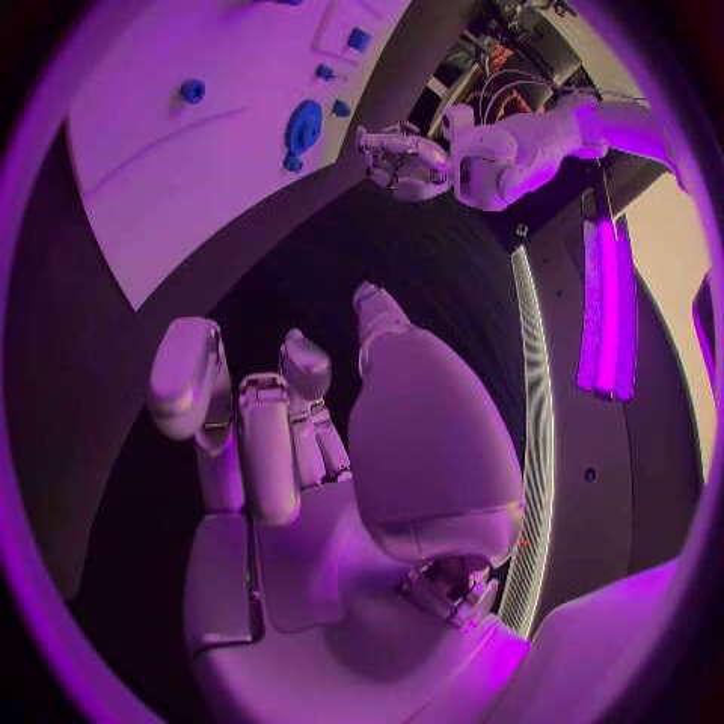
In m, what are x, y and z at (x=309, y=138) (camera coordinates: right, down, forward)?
(-0.060, -0.229, 0.195)

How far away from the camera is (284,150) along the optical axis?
0.198 m

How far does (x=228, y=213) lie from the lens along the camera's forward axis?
18.8cm

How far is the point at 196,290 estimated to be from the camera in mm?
215

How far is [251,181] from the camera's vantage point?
7.38 inches

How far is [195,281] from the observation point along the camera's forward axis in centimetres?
20.2

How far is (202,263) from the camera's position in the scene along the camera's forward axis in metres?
0.199

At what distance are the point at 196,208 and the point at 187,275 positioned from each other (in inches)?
2.82

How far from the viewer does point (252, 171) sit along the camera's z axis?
0.178m

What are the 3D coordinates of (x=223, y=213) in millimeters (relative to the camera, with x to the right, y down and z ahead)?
(-153, -137, 181)

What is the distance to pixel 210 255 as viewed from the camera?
0.205 meters

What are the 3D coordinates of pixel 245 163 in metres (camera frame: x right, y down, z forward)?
(-0.120, -0.171, 0.159)

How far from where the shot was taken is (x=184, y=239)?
148mm
